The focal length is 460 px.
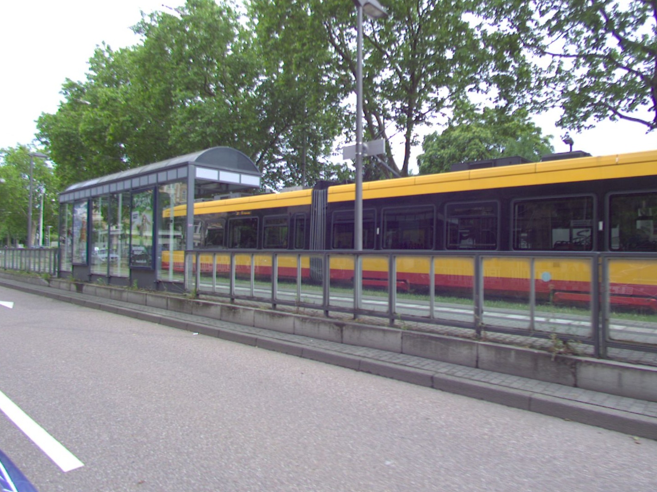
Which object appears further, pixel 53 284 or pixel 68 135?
pixel 68 135

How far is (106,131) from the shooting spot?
87.2 feet

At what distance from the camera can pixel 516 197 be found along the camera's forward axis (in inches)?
410

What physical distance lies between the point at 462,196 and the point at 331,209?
4702mm

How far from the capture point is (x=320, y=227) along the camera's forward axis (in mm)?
15156

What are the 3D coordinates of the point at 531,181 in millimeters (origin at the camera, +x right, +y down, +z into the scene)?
(4636, -1430, 10120)

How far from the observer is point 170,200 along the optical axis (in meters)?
10.1

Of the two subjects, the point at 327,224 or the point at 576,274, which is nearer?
the point at 576,274

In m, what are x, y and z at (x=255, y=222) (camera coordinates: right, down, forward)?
(-3.40, -1.06, 21.89)

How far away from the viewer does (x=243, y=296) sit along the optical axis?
8491 mm

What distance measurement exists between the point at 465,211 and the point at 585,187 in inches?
113

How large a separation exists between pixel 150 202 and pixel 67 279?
5259 mm

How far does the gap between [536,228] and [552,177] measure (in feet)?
8.62

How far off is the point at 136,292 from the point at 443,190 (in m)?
7.80

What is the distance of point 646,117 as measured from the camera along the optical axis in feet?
56.3

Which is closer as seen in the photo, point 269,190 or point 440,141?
point 269,190

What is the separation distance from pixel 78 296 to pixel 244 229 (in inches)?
393

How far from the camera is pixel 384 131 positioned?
20.3 feet

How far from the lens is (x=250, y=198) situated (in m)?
17.9

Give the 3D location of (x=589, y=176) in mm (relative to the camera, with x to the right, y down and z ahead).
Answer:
(5514, -1431, 9271)

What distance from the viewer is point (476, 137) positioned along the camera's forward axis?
42106 mm

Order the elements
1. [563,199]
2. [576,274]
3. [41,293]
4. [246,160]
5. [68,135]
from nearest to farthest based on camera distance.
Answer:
[576,274] → [246,160] → [563,199] → [41,293] → [68,135]

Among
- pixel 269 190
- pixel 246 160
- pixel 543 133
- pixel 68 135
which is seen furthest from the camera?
pixel 543 133
